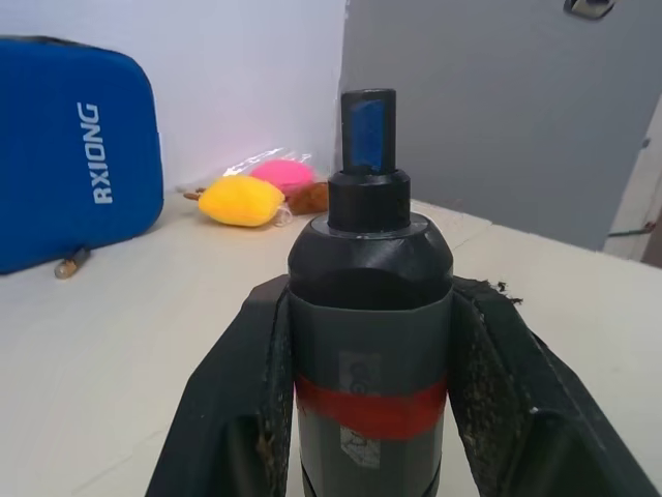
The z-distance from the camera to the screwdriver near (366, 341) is 7.4 centimeters.
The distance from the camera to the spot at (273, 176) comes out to 57.1 centimeters.
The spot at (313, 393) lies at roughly 8.3 centimeters from the camera.
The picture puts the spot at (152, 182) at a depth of 44.2 centimeters.
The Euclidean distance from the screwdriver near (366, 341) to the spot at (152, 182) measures 42.9 centimeters.
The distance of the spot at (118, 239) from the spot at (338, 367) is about 42.6 centimeters.
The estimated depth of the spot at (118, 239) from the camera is 43.5 centimeters.
